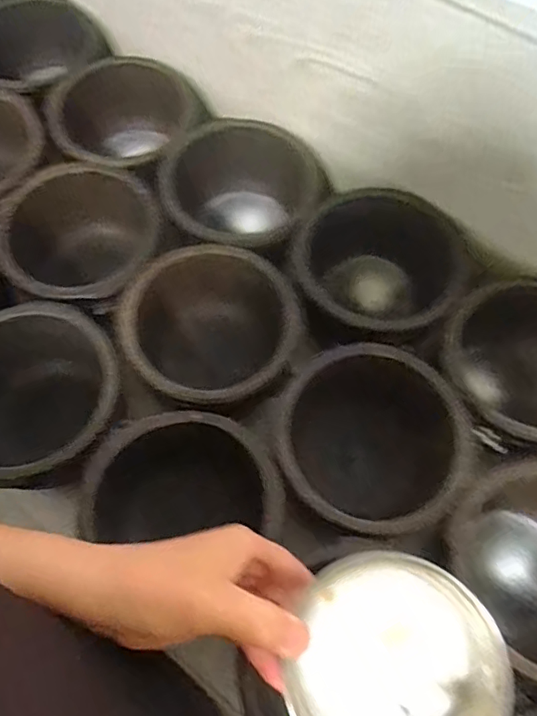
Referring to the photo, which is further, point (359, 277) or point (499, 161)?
point (359, 277)

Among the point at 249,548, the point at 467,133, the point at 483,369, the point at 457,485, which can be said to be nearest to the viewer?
the point at 249,548

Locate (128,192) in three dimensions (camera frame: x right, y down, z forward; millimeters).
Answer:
(-136, -159, 521)

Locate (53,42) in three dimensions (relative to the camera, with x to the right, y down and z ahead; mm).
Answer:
(-237, -346, 597)

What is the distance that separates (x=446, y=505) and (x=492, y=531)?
9.2 cm

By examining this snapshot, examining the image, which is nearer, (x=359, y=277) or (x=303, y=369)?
(x=303, y=369)

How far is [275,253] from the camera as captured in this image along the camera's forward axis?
483 millimetres

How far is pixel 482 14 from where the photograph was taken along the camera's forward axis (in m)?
0.365

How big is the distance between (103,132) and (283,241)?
267 mm

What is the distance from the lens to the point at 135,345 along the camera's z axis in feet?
1.395

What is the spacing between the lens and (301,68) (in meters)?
0.468

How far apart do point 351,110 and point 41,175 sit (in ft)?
0.941

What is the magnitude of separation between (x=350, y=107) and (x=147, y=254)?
0.713 ft

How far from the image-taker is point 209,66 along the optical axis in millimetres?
562

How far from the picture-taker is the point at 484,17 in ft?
1.196

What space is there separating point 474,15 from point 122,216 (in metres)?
0.334

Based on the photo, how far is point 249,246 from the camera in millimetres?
478

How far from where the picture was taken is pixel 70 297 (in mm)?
449

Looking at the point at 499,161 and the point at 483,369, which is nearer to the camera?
the point at 499,161

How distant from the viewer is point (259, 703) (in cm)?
31.8

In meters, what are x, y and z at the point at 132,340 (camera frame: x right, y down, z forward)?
(-0.109, -0.013, 0.424)

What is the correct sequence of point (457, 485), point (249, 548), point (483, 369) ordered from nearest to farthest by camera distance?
1. point (249, 548)
2. point (457, 485)
3. point (483, 369)

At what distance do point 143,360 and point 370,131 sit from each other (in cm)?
28.4
